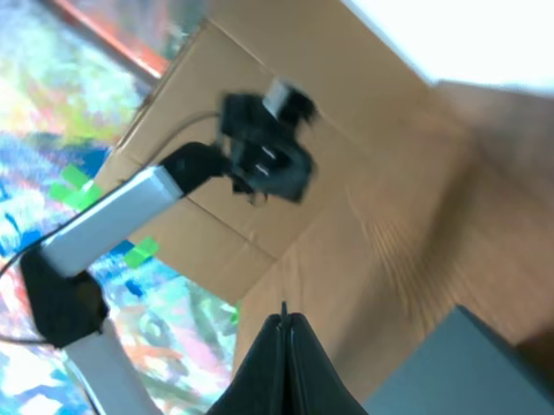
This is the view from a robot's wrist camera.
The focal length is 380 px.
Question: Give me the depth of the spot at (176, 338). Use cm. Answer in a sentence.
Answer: Looking through the camera, the spot at (176, 338) is about 121.2 cm away.

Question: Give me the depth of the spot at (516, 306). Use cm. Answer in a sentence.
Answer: Looking through the camera, the spot at (516, 306) is about 37.9 cm away.

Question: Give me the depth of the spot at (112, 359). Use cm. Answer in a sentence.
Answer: Looking through the camera, the spot at (112, 359) is about 49.2 cm away.

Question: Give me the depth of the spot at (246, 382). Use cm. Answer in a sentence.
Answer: Looking through the camera, the spot at (246, 382) is about 6.2 cm away.

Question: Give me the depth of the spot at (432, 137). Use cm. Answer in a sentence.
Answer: Looking through the camera, the spot at (432, 137) is about 74.0 cm away.

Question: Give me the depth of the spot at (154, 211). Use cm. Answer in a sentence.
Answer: Looking through the camera, the spot at (154, 211) is about 48.5 cm away.

